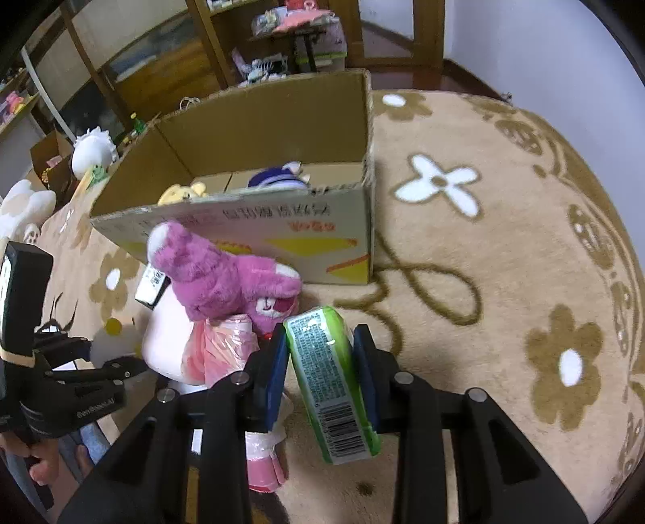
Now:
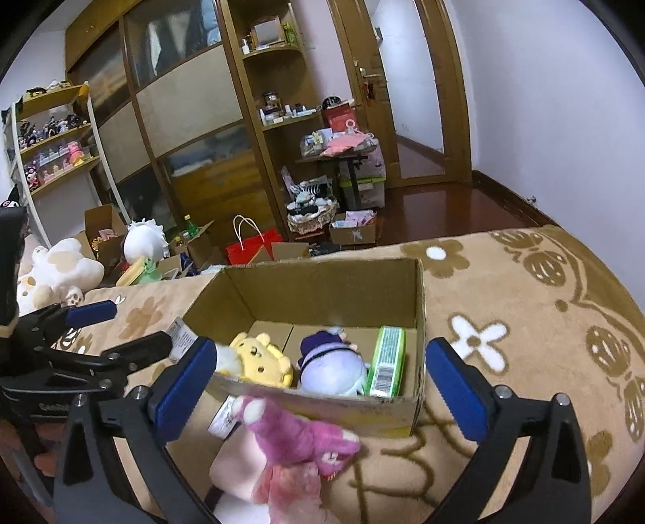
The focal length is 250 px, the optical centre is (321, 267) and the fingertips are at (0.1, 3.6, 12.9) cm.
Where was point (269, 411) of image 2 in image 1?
[172, 232]
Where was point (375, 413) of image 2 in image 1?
[313, 227]
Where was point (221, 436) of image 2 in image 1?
[148, 301]
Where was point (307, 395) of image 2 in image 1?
[217, 200]
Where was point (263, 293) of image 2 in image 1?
[197, 141]
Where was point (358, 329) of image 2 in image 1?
[306, 166]
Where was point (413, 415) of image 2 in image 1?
[365, 235]
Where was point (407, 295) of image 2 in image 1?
[356, 114]
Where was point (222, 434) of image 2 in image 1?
[149, 298]
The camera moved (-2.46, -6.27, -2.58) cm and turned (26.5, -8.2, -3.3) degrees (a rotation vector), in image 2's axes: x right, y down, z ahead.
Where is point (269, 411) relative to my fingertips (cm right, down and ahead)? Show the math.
In image 1: (172, 232)
Lens distortion: too large to triangulate
Depth ≈ 14.1 cm
Right of the camera ≈ -3.4 cm
Down from the camera ≈ 9.4 cm
From the fingertips = (right, down, depth) - fingertips = (-3.4, 9.4, 14.1) - (0.1, 3.6, 12.9) = (-3.5, 5.8, 1.2) cm
If I closed now, would that point be between the fingertips? no
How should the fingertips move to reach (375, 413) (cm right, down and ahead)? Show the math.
In image 1: (313, 227)
Lens distortion: too large to triangulate
Depth ≈ 14.9 cm
Right of the camera ≈ 3.8 cm
Down from the camera ≈ 10.1 cm
From the fingertips = (right, down, depth) - fingertips = (3.8, 10.1, 14.9) - (0.1, 3.6, 12.9) = (3.7, 6.5, 2.0) cm
If I closed now, would that point be between the fingertips? no
